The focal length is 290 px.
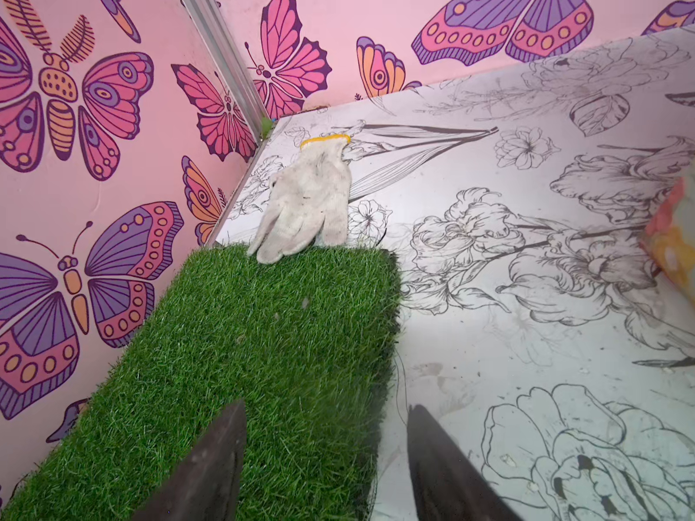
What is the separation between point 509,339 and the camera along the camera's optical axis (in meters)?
0.218

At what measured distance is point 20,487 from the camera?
0.237 m

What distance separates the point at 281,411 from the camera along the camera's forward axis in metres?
0.220

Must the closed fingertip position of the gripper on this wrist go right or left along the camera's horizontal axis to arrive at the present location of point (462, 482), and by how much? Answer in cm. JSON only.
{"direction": "right", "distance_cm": 3.1}

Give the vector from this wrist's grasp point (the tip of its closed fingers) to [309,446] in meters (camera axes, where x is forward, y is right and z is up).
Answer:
(0.105, -0.020, -0.071)

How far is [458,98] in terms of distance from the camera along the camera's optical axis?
15.89 inches

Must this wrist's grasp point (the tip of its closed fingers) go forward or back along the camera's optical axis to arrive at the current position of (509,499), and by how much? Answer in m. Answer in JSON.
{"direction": "forward", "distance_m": 0.076}

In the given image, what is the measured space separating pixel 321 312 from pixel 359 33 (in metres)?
0.391

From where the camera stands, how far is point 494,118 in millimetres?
361

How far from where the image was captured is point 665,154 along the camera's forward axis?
26.8 cm

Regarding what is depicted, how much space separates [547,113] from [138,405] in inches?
19.69

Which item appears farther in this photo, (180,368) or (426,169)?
(426,169)

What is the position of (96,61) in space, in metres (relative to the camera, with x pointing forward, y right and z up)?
(0.296, -0.275, 0.204)

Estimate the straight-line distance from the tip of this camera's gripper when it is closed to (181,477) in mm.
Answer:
44

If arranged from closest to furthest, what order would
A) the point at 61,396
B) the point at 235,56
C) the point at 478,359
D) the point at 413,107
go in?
the point at 478,359 < the point at 61,396 < the point at 413,107 < the point at 235,56

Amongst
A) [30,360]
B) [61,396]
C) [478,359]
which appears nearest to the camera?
[478,359]

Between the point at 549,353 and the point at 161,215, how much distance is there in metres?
0.426

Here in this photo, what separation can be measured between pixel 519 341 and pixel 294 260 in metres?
0.206

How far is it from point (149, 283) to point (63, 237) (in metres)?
0.100

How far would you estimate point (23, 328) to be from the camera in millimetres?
241

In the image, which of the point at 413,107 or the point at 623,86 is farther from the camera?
the point at 413,107

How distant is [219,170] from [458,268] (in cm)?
39.5

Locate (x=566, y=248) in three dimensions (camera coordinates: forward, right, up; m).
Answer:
(0.244, 0.172, 0.010)

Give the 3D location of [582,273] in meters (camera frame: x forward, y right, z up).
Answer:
(0.230, 0.173, -0.009)

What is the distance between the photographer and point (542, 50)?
407 mm

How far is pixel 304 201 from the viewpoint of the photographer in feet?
1.188
